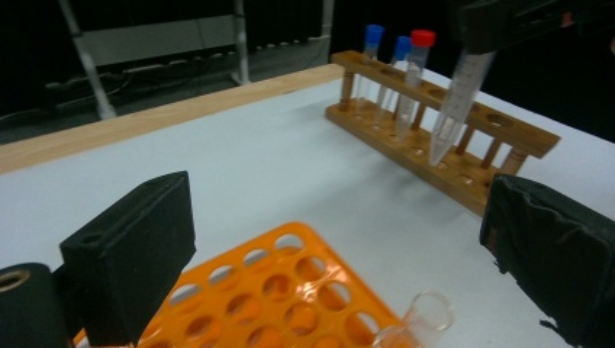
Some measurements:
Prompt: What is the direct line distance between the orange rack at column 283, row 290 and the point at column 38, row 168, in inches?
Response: 11.8

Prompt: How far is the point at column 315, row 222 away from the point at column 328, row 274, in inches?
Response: 3.8

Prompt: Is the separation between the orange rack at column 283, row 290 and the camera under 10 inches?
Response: Yes

